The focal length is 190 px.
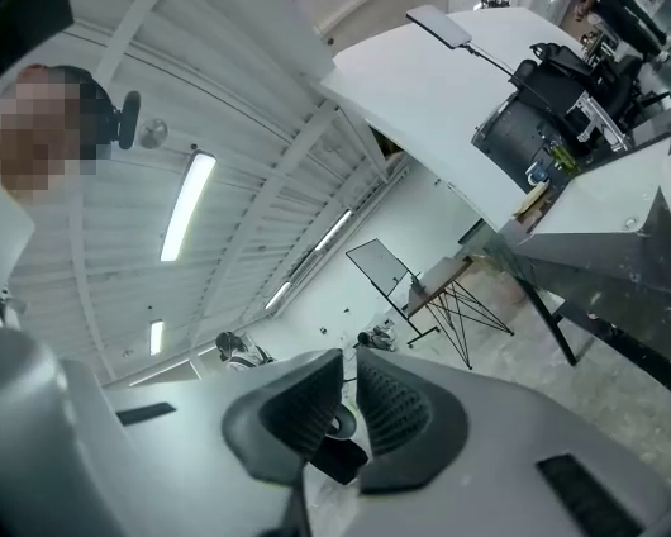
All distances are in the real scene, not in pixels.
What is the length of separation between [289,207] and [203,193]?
4.847ft

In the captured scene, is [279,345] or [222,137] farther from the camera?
[279,345]

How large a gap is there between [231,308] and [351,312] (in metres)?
3.03

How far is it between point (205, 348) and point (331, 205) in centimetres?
476.9

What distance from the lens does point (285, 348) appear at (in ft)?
16.69

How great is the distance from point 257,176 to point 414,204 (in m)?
3.86

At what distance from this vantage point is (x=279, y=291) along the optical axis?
4942mm

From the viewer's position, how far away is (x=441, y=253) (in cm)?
445.7

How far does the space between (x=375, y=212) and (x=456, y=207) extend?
211.8cm

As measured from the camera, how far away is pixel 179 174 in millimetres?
1395

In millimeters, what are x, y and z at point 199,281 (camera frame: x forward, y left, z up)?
(2867, 2283, -244)

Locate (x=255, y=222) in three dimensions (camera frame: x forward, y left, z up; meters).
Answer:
(2.485, 1.108, 0.624)

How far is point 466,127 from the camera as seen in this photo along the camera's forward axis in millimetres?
1157

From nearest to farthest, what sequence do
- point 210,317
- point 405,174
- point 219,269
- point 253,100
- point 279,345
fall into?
point 253,100 < point 219,269 < point 210,317 < point 405,174 < point 279,345

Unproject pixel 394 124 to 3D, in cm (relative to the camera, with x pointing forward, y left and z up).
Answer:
(113.7, -41.8, 104.4)

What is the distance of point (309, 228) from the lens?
13.323ft

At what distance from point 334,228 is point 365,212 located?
0.95 meters

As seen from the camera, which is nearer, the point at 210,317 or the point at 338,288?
the point at 210,317

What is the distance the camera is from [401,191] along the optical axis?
4.54 metres

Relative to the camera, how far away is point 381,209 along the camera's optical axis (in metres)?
4.80

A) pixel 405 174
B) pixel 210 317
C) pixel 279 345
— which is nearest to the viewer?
pixel 210 317

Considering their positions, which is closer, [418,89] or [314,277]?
[418,89]

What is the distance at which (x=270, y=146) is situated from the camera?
6.197 feet
